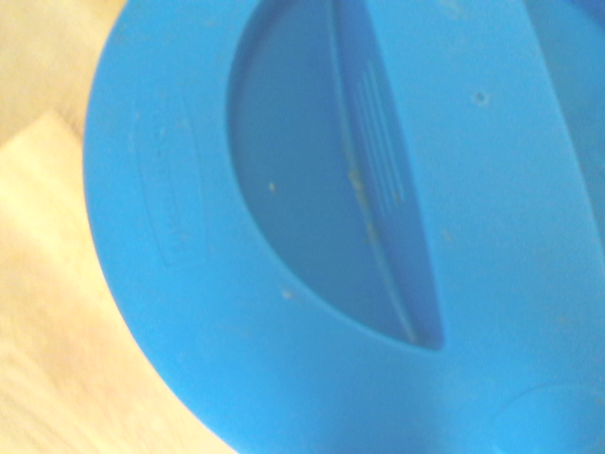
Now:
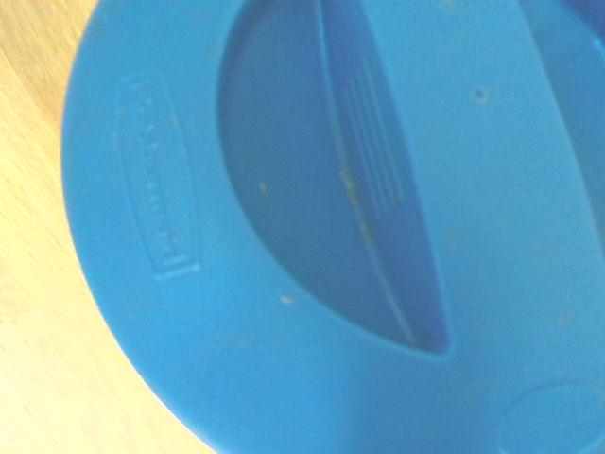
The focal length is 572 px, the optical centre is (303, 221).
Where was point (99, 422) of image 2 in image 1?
out of view
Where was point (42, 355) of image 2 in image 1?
out of view
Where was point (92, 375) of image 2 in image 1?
out of view
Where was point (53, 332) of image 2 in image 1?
out of view
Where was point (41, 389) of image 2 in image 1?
out of view
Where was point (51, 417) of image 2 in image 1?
out of view
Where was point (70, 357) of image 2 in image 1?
out of view
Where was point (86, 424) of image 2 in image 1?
out of view
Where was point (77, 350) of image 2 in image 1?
out of view
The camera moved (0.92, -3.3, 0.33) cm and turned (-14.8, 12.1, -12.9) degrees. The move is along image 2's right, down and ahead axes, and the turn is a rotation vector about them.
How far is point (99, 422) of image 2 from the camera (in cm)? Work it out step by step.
In image 1: out of view, so can't triangulate
Estimated depth ≈ 40.0 cm
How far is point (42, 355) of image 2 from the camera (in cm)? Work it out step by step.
In image 1: out of view, so can't triangulate
Estimated depth ≈ 36.2 cm
